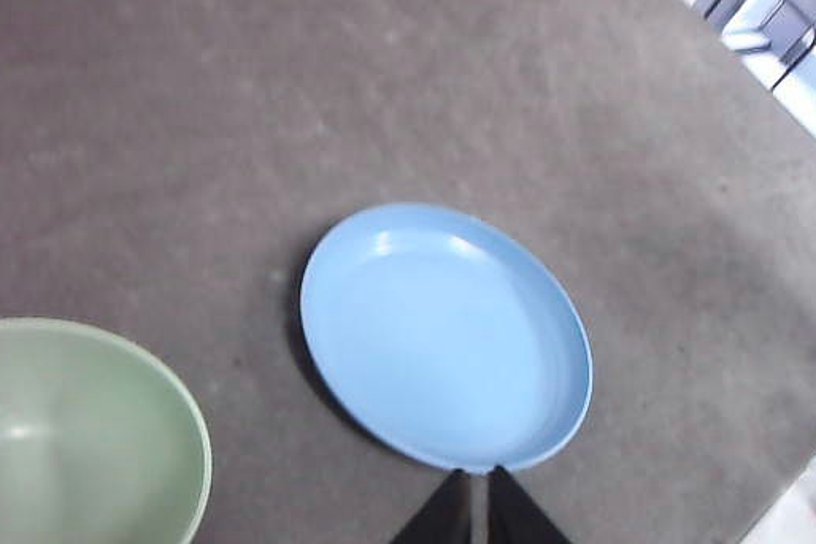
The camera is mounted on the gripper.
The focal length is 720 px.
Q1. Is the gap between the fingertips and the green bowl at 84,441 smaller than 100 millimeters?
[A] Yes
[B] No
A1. [B] No

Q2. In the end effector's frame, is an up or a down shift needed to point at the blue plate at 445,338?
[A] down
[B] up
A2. [A] down

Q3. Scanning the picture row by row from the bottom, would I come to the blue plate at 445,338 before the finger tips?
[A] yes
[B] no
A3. [B] no

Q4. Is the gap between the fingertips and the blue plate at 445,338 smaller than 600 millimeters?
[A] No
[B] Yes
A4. [B] Yes

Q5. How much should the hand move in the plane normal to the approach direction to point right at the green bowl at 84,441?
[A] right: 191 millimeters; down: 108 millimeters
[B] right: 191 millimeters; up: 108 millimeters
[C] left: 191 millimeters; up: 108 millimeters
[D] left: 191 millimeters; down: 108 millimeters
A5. [D] left: 191 millimeters; down: 108 millimeters

